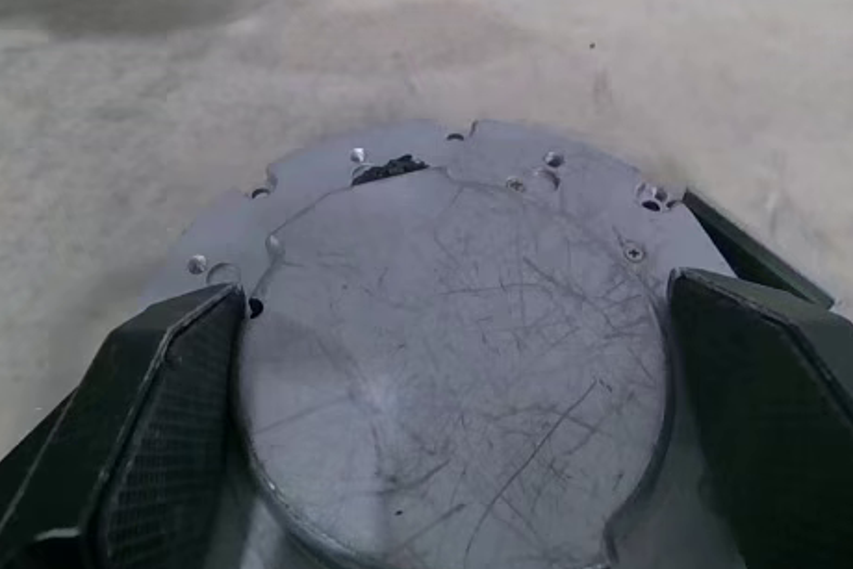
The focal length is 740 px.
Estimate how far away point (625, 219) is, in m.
0.113
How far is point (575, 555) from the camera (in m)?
0.080
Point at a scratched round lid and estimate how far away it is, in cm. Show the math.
Pixel: (451, 393)
Edges: (238, 393), (666, 393)
Size in the image = 666 − 238 = 428 px
Physical size ≈ 5.4 cm
Depth = focal length × physical size / size in the image = 740 × 5.4 / 428 = 9.3 cm
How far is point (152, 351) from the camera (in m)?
0.077
